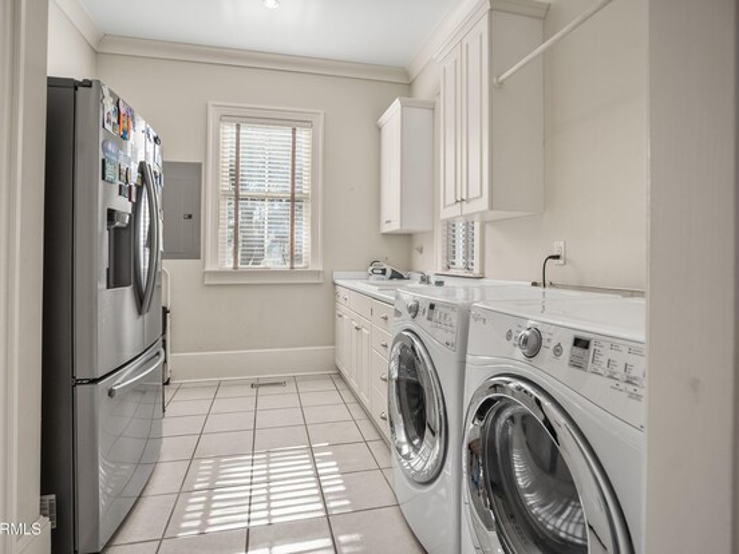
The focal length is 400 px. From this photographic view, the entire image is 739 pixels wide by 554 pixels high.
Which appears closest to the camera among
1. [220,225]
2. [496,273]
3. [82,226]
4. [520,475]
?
[520,475]

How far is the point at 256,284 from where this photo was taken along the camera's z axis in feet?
12.6

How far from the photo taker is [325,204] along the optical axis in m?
3.95

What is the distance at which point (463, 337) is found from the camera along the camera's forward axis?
4.23ft

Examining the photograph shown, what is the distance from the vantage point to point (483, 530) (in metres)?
1.09

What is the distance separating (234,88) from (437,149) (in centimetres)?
196

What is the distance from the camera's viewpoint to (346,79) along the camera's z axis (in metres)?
3.96

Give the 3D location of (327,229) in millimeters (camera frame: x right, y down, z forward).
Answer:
(-417, -469, 3966)

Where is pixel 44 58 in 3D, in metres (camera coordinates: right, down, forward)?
(-1.14, -0.77, 1.40)

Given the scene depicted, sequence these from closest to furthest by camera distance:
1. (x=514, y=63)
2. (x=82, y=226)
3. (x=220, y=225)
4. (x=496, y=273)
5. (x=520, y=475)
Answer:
(x=520, y=475)
(x=82, y=226)
(x=514, y=63)
(x=496, y=273)
(x=220, y=225)

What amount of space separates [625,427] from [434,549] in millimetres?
1011

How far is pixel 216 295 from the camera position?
3732 millimetres

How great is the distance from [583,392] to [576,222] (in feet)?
4.75

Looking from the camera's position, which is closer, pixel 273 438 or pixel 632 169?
pixel 632 169

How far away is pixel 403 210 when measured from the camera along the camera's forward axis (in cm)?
347

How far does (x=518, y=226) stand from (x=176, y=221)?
2.91 metres

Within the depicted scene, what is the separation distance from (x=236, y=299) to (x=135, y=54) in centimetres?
231

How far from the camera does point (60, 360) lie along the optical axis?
1.44m

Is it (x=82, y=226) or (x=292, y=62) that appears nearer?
(x=82, y=226)

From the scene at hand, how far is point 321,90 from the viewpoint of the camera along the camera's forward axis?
3917 mm

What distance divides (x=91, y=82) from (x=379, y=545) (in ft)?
6.74

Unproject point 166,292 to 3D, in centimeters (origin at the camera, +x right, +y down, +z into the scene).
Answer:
(-182, 14, 360)

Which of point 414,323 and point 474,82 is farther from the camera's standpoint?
point 474,82
